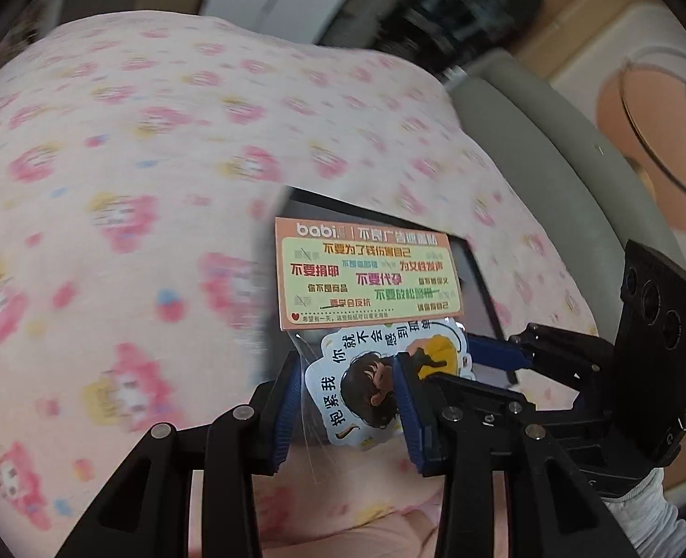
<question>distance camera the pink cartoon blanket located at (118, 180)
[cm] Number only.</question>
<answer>26.1</answer>
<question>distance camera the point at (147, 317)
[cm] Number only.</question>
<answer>22.5</answer>
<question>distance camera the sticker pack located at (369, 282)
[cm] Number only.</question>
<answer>13.0</answer>
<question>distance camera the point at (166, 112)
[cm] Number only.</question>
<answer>34.8</answer>
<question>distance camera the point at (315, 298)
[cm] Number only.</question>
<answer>11.8</answer>
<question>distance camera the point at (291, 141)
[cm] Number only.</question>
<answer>46.1</answer>
